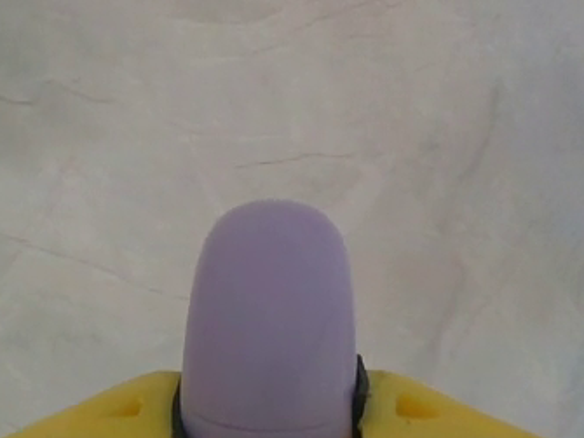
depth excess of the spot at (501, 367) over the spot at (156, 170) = 5.1 inches
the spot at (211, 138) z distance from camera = 7.7 inches
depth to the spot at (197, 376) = 2.9 inches
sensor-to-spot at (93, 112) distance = 6.6 inches
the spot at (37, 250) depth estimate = 6.1 inches
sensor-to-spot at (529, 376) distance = 13.0 inches
